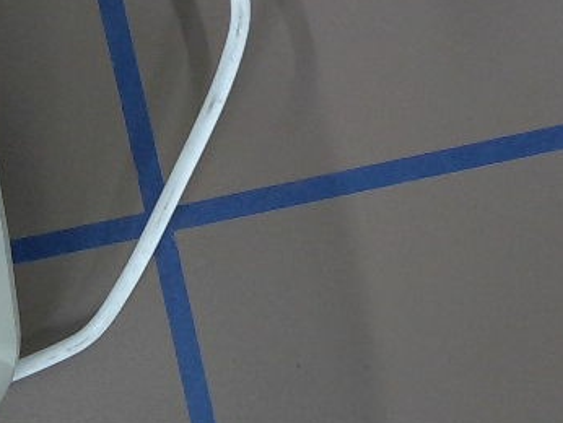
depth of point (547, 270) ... 0.315 metres
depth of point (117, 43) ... 0.305 metres
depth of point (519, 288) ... 0.316 metres
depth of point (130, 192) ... 0.312 metres
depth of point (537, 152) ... 0.309 metres
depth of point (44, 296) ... 0.318 metres
